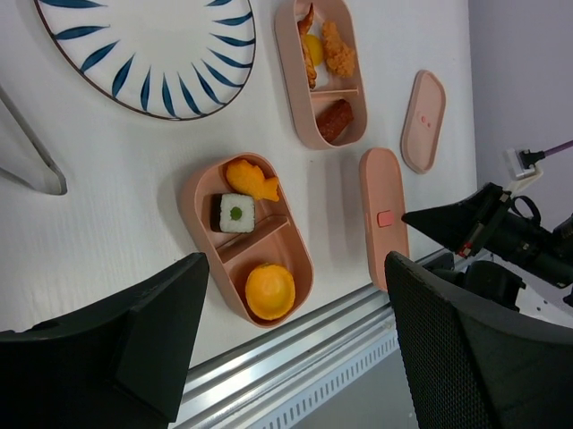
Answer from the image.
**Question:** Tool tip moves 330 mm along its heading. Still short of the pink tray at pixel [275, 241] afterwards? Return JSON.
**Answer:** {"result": false}

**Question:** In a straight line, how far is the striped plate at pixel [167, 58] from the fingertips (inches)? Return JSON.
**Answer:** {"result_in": 11.0}

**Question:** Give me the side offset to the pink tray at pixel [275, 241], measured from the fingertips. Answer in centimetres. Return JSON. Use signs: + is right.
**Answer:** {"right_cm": -2.2}

